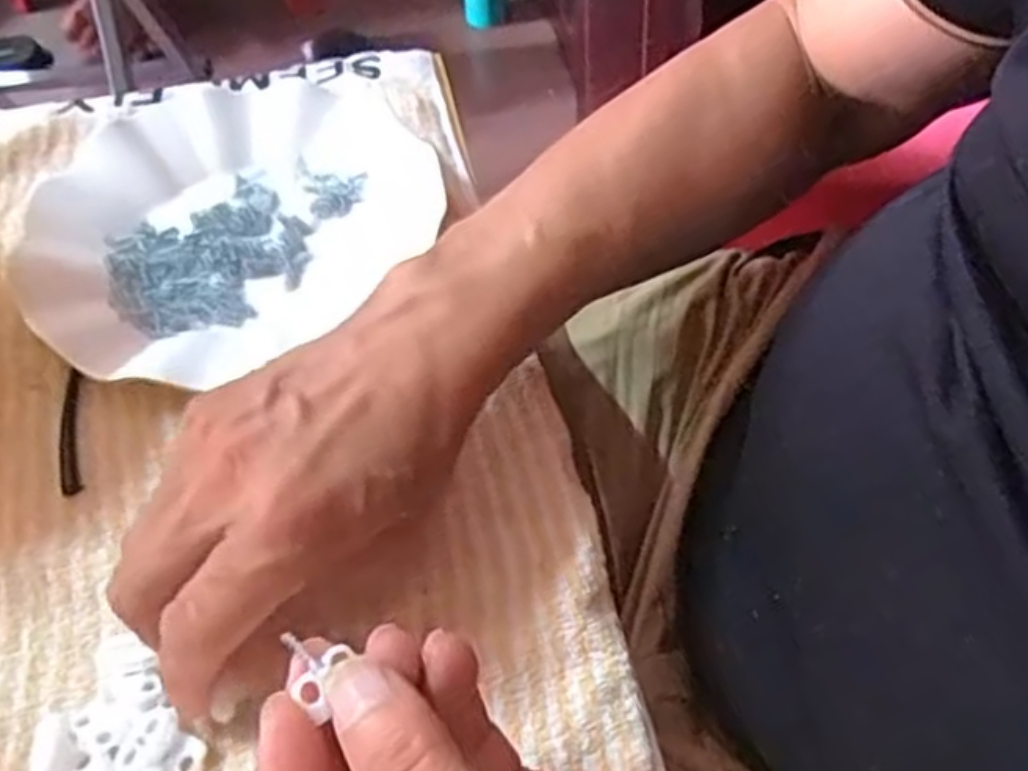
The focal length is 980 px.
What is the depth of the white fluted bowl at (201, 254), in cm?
46.0
